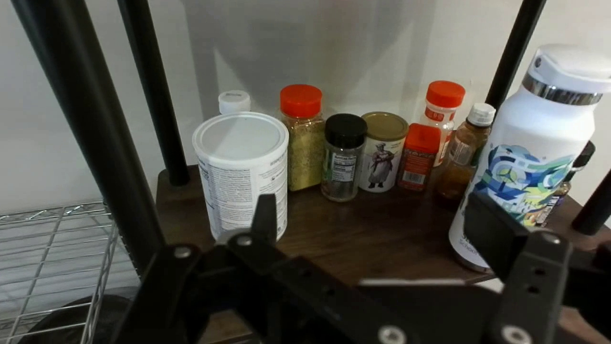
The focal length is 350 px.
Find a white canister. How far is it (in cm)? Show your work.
Pixel: (239, 191)
Endpoints: (201, 179), (286, 174)
Size in pixels = sqrt((286 - 201)**2 + (179 - 174)**2) = 85 px
Real size ~ 9.3 cm
Depth = focal length * real size / size in pixels = 350 * 9.3 / 85 = 38.3 cm
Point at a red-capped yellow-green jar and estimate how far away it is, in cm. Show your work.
Pixel: (305, 148)
Endpoints: (299, 84), (307, 187)
Size in pixels = sqrt((307 - 299)**2 + (187 - 84)**2) = 103 px
Real size ~ 15.0 cm
Depth = focal length * real size / size in pixels = 350 * 15.0 / 103 = 51.0 cm
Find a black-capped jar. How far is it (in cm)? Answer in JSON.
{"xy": [343, 165], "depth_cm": 46.4}
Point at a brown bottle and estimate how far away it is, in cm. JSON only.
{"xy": [460, 152], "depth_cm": 47.2}
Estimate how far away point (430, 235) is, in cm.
46.9
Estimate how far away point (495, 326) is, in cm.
7.2
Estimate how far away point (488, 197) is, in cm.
14.9
